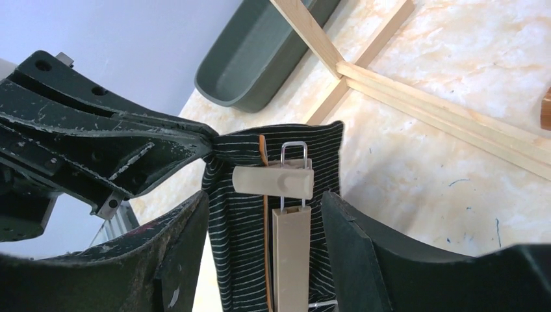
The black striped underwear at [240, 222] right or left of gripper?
left
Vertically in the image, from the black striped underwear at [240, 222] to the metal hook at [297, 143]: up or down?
up
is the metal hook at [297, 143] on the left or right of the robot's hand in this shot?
right
